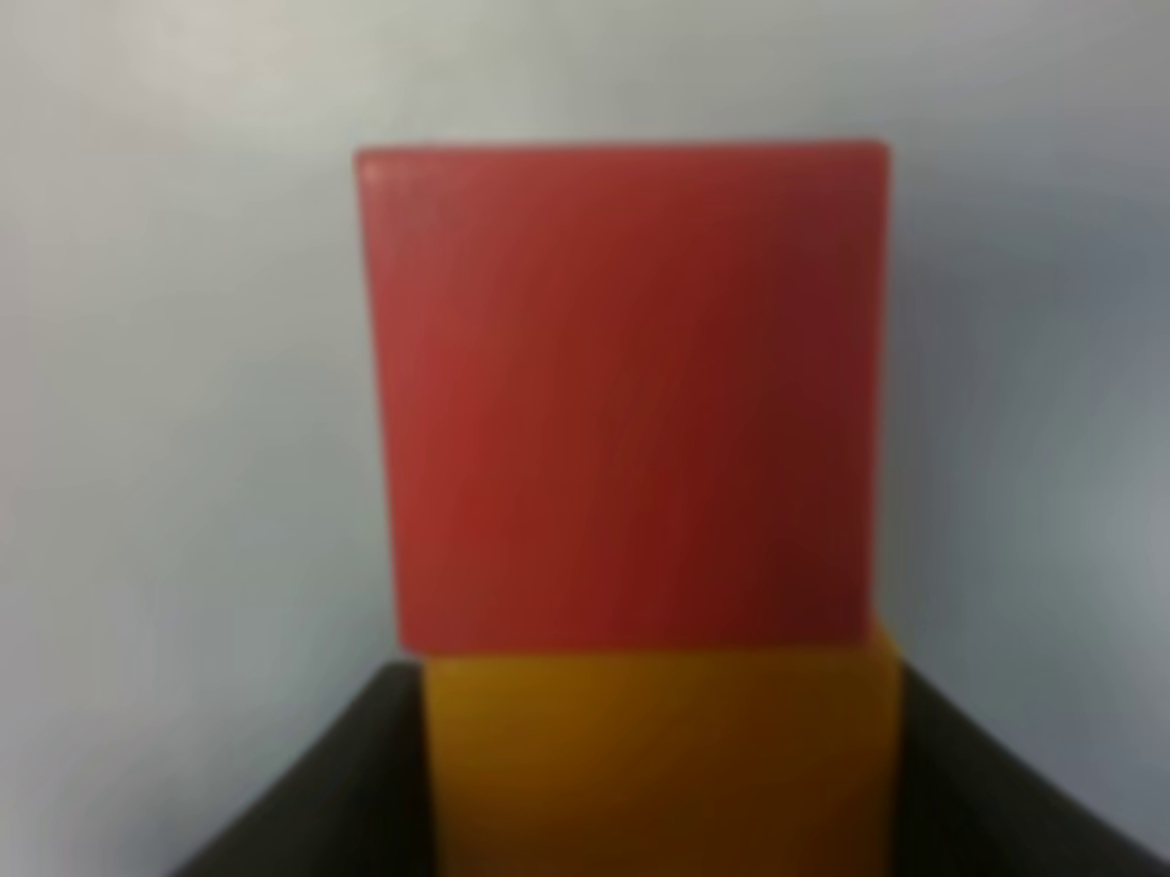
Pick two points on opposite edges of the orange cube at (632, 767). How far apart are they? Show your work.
Real span ≈ 4.2 cm
Opposite edges: (431, 779), (897, 753)
Span in the image = √((897 - 431)² + (779 - 753)²) = 467 px
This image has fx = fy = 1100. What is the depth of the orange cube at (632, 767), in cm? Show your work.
Distance from the camera = focal length · real span / span in the image = 1100 · 4.2 / 467 = 9.9 cm
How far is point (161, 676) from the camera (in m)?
0.123
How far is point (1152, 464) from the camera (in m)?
0.125
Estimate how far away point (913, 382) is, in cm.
12.0
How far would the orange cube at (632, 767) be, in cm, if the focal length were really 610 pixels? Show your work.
Distance from the camera = focal length · real span / span in the image = 610 · 4.2 / 467 = 5.5 cm
